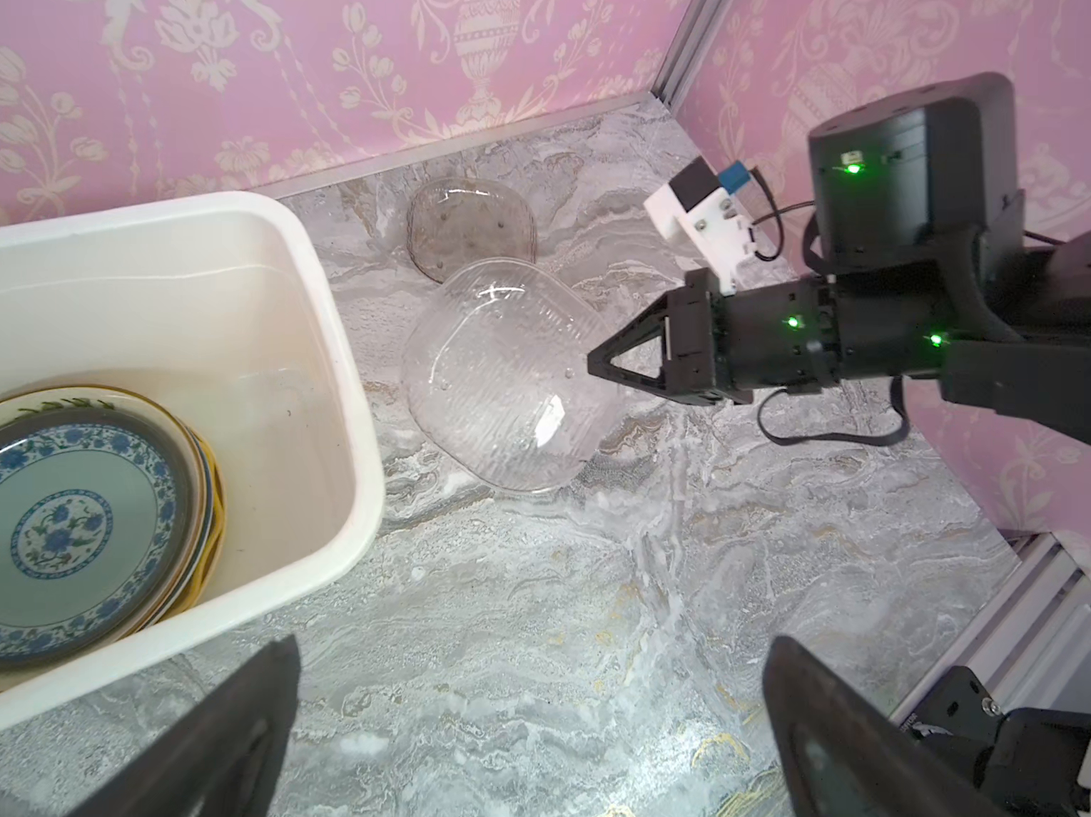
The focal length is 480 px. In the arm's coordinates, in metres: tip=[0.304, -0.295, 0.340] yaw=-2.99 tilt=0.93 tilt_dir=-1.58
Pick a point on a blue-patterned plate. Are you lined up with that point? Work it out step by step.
Blue-patterned plate: at (51, 533)
Where the gripper would land if lowered straight down: (438, 643)
Gap right in the picture ≈ -0.258 m
Gap up in the picture ≈ 0.064 m
Picture right, in the arm's axes = (cos(yaw), sin(yaw)) = (cos(-2.99), sin(-2.99)) = (-0.989, -0.151)
Picture up, in the arm's axes = (-sin(yaw), cos(yaw)) = (0.151, -0.989)
Move = gap right · picture right + gap up · picture up = -0.258 · (-0.989, -0.151) + 0.064 · (0.151, -0.989) = (0.265, -0.024) m
Target = tip + move = (0.304, -0.295) + (0.265, -0.024) = (0.569, -0.319) m
Distance to move = √(0.265² + (-0.024)²) = 0.266 m
Lined up (within 0.02 m)? 0.266 ≥ 0.02, so no
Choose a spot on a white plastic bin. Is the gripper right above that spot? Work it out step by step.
White plastic bin: at (340, 355)
Where the gripper would land if lowered straight down: (438, 643)
Gap right in the picture ≈ -0.074 m
Gap up in the picture ≈ 0.139 m
Picture right, in the arm's axes = (cos(yaw), sin(yaw)) = (cos(-2.99), sin(-2.99)) = (-0.989, -0.151)
Picture up, in the arm's axes = (-sin(yaw), cos(yaw)) = (0.151, -0.989)
Move = gap right · picture right + gap up · picture up = -0.074 · (-0.989, -0.151) + 0.139 · (0.151, -0.989) = (0.094, -0.126) m
Target = tip + move = (0.304, -0.295) + (0.094, -0.126) = (0.398, -0.421) m
Distance to move = √(0.094² + (-0.126)²) = 0.157 m
Lined up (within 0.02 m)? 0.157 ≥ 0.02, so no
